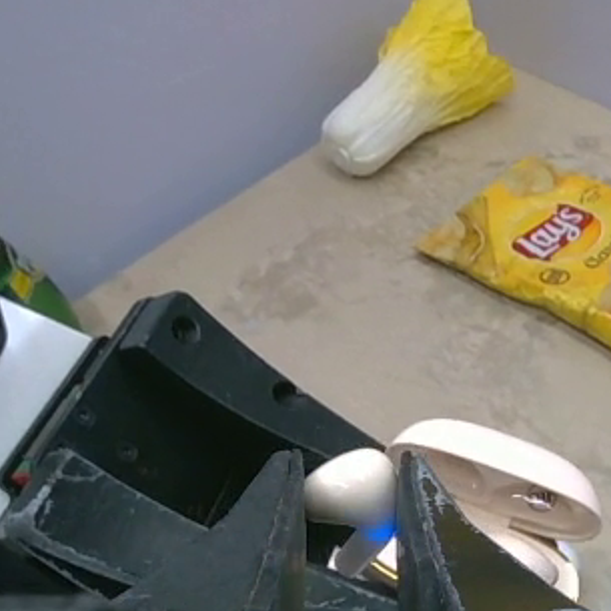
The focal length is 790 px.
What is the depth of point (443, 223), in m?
0.747
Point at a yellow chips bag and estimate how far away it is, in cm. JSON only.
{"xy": [573, 245], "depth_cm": 67.4}
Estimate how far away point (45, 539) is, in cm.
16.9
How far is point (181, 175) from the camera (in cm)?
79.9
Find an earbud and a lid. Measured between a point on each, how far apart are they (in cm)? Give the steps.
Earbud: pixel (351, 489), depth ≈ 14.0 cm
Lid: pixel (507, 483), depth ≈ 18.3 cm
Offset across the image ≈ 3.6 cm
Depth offset = 18.3 − 14.0 = 4.3 cm
Distance = √(offset across the image² + depth offset²) = √(3.6² + 4.3²) = 5.6 cm
